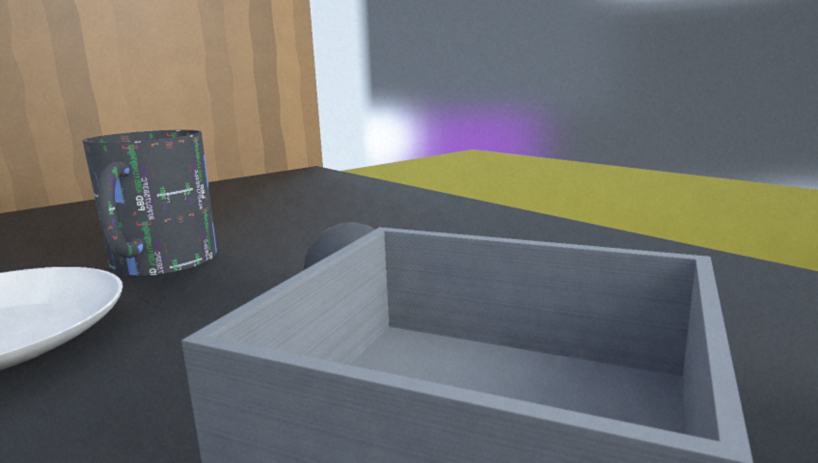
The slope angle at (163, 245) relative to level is 89 deg.
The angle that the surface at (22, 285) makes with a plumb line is 53 deg.
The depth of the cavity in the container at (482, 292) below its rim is 5.6 cm.
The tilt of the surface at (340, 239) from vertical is 57 deg.
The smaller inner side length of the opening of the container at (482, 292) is 12.9 cm.
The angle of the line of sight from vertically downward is 74 deg.
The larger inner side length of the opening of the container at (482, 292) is 14.8 cm.
